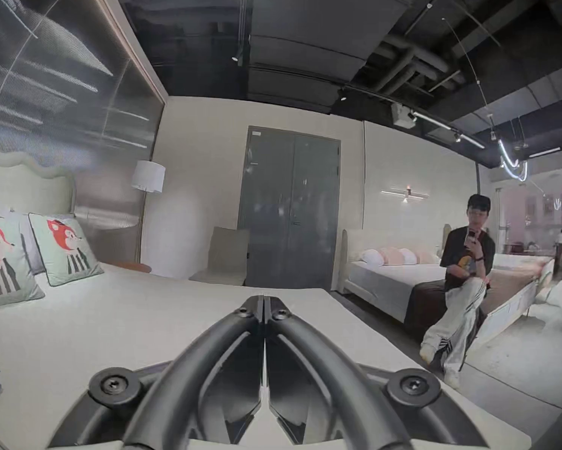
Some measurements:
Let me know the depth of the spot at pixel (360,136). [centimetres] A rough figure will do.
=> about 319 centimetres
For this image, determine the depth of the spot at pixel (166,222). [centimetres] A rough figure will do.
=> about 267 centimetres
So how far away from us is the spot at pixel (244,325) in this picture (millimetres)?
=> about 83 millimetres
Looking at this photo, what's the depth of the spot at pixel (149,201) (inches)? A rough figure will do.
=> about 103 inches
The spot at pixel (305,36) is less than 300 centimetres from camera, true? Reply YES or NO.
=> YES
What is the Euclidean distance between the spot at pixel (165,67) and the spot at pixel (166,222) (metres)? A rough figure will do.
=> about 2.68 metres
